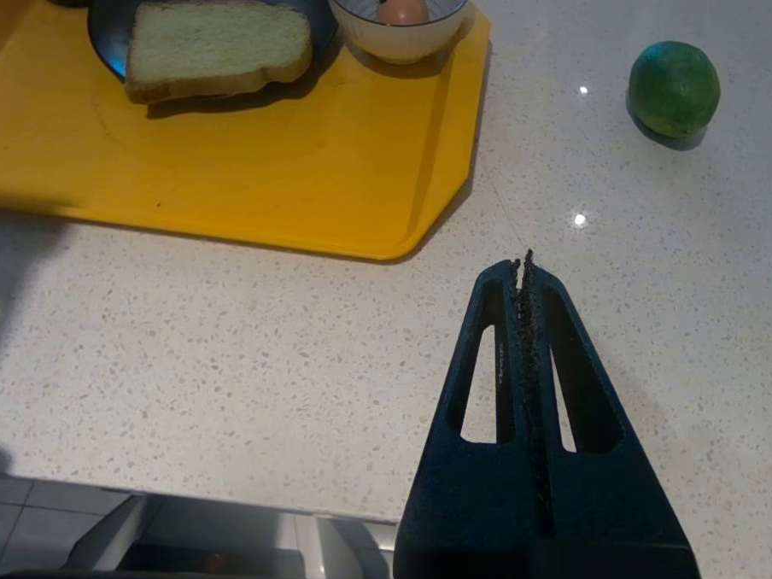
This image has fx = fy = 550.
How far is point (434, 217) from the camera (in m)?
0.36
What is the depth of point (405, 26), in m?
0.39
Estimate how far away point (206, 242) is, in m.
0.36
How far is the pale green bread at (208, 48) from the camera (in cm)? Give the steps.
Real span ≈ 12.5 cm
Edge pixels: (128, 54), (310, 41)
Span in the image = √((310 - 128)² + (54 - 41)²) = 182 px
Depth = focal length · real span / span in the image = 550 · 12.5 / 182 = 37.8 cm
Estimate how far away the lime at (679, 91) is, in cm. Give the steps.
Real span ≈ 6.8 cm
Edge pixels: (631, 67), (715, 109)
Span in the image = √((715 - 631)² + (109 - 67)²) = 94 px
Depth = focal length · real span / span in the image = 550 · 6.8 / 94 = 39.8 cm
